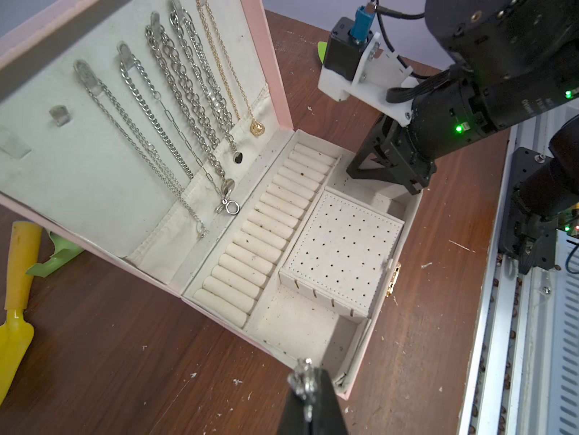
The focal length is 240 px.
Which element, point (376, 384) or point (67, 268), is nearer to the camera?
point (376, 384)

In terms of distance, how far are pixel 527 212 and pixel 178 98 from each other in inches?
18.05

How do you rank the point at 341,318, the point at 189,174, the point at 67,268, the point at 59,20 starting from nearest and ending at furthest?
the point at 59,20 → the point at 189,174 → the point at 341,318 → the point at 67,268

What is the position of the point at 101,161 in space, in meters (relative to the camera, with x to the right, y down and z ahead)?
(-0.128, -0.035, 0.179)

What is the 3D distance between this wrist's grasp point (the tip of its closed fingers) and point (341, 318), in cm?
18.2

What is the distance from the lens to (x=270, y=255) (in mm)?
264

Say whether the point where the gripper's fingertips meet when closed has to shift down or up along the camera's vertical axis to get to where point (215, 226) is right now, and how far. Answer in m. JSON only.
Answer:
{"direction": "up", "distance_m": 0.046}

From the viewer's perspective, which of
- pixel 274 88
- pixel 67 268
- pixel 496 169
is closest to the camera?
pixel 274 88

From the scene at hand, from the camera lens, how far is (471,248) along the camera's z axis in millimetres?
325

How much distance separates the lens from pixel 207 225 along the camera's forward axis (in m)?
0.27

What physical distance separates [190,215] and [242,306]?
3.91 inches

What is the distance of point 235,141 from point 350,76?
0.13 meters

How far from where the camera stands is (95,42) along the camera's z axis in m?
0.16

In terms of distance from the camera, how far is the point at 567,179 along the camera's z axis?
281 mm

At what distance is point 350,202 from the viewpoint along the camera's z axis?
28.2 centimetres

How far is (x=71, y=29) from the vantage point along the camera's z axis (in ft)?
0.49

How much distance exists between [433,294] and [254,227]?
0.795ft

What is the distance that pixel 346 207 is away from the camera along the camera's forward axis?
28.0 centimetres

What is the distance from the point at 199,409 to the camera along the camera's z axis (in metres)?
0.26

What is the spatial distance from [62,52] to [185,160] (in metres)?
0.10

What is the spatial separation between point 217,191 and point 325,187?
0.406 feet

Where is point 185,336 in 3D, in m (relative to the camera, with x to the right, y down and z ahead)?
(-0.122, 0.133, 0.290)

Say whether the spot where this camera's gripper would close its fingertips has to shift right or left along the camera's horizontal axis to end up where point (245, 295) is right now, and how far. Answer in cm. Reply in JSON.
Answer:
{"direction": "left", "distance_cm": 5.1}

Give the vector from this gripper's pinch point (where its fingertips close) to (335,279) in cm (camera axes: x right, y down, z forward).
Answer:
(4.1, 0.4, 15.2)

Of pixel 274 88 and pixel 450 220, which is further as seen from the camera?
pixel 450 220

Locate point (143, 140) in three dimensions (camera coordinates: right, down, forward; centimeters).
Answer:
(-11.1, -5.4, 19.7)

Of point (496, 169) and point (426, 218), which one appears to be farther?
point (496, 169)
